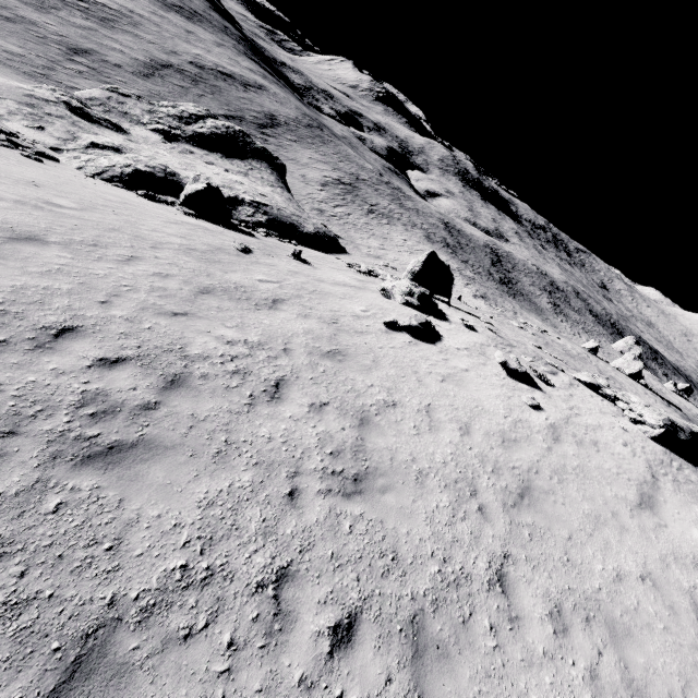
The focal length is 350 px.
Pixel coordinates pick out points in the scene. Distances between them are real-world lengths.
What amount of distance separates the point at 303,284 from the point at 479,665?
38.4 feet

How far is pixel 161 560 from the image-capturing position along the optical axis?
4438 mm

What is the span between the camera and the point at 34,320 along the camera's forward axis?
639 centimetres

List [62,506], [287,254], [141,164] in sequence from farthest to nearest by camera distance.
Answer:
[141,164] → [287,254] → [62,506]

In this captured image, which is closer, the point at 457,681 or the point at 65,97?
the point at 457,681

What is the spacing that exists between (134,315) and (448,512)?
7929 mm

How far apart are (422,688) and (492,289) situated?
193 feet

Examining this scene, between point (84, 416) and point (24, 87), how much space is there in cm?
3145

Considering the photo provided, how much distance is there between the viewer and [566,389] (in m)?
14.0

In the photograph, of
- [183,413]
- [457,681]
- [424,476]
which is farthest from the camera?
[424,476]

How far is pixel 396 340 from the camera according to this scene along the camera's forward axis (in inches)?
487

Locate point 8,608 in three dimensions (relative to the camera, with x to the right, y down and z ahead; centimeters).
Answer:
(-346, 263, 354)

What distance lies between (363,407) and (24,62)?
49.4 metres

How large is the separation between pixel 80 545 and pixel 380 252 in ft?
132

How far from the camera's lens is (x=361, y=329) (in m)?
12.2

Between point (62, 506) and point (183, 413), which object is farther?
point (183, 413)

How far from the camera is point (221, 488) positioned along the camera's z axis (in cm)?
552

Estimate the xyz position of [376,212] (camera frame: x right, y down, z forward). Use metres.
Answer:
(4.75, -23.38, 59.62)

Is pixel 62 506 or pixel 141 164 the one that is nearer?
pixel 62 506

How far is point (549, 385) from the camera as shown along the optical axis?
13.9 metres

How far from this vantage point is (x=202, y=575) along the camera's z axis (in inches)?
178

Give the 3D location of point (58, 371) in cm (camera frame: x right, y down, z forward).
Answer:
(-481, 37, 578)

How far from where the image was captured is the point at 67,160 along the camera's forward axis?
1861 centimetres
